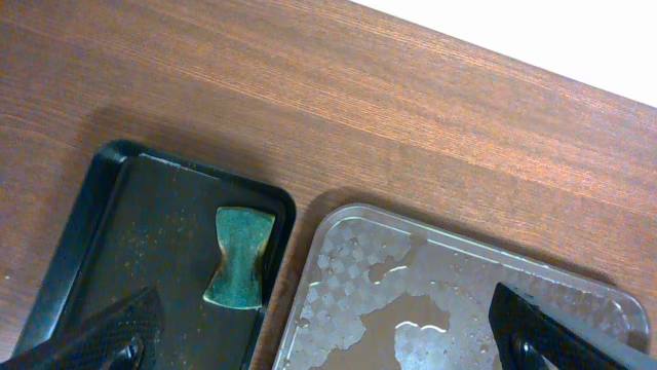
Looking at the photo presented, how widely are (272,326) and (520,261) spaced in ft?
0.948

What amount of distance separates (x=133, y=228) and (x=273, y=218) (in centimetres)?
14.0

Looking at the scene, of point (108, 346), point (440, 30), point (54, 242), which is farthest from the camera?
point (440, 30)

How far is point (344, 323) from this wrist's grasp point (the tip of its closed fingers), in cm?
27.6

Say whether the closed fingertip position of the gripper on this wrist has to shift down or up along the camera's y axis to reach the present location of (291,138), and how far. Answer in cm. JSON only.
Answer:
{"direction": "up", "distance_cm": 8.5}

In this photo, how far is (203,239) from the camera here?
337 mm

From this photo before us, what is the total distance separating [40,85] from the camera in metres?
0.335

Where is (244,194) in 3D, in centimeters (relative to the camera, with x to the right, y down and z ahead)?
(-8.8, 1.0, 34.8)

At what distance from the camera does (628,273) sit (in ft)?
1.344

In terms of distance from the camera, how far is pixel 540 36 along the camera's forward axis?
37.5 cm

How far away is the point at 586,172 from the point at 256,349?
1.467 ft

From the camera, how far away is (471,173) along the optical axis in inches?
15.47

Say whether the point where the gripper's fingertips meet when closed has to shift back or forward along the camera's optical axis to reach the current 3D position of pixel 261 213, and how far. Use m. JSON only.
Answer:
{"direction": "forward", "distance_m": 0.231}

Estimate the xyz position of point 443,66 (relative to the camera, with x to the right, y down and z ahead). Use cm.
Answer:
(13.9, -14.5, 40.5)

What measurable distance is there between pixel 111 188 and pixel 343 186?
9.19 inches

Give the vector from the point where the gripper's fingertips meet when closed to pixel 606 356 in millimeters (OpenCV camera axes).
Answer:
(52, -2, -34)

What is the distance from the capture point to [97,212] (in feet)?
1.037

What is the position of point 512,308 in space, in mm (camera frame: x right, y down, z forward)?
(47, 31, 84)

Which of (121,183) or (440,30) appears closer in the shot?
(121,183)

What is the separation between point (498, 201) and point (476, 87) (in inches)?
5.57

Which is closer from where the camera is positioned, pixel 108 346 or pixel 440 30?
pixel 108 346

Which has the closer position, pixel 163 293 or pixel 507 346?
pixel 507 346

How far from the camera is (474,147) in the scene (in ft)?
1.306

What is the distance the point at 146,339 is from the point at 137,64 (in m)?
0.350

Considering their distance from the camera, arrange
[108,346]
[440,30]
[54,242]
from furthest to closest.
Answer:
[440,30]
[54,242]
[108,346]

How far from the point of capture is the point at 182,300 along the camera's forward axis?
328 mm

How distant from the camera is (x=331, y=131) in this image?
0.373 metres
